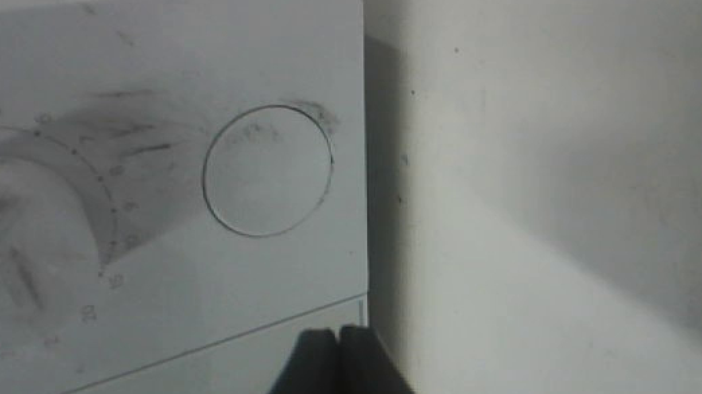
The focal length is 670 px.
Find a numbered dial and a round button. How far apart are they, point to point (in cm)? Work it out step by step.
Numbered dial: at (2, 253), depth ≈ 13.1 cm
Round button: at (268, 172), depth ≈ 17.1 cm
Offset in the image plane ≈ 5.1 cm
Depth offset = 17.1 - 13.1 = 4.0 cm
Total distance = √(offset in the image plane² + depth offset²) = √(5.1² + 4.0²) = 6.5 cm
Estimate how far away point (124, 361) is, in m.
0.172
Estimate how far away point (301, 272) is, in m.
0.187
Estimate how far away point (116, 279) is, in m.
0.162
